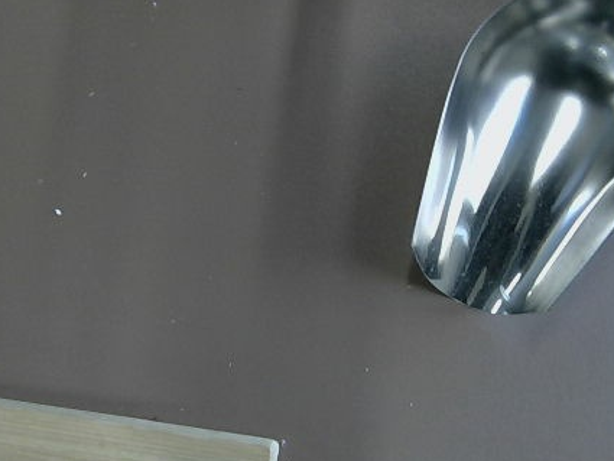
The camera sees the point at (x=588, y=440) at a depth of 29.9 centimeters.
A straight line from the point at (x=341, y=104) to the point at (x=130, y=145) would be 11.0 centimeters long.
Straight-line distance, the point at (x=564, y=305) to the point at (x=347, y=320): 10.3 centimeters.
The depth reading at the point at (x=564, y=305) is 30.9 centimeters.
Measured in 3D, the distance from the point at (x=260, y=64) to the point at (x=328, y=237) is 9.5 centimeters.
